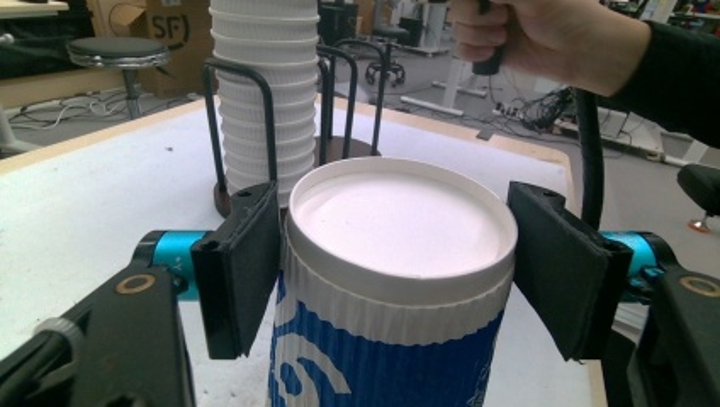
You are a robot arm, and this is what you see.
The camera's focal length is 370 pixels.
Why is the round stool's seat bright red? The round stool's seat isn't red; it is dark, close to black.
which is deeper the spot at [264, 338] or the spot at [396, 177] the spot at [264, 338]
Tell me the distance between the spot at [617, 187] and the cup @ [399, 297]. 234.3 cm
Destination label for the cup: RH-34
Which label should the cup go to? RH-34
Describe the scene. Two black gripper fingers are on either side of an upside-down blue and white paper cup above a white table. Behind it is a tall stack of white cups in a black wire holder, and a person's hand is at the upper right. The background is a cluttered workspace with stools, cables and a cardboard box.
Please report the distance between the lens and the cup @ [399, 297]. 7.2 cm
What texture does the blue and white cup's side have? Its side is ribbed, with fine vertical ridges.
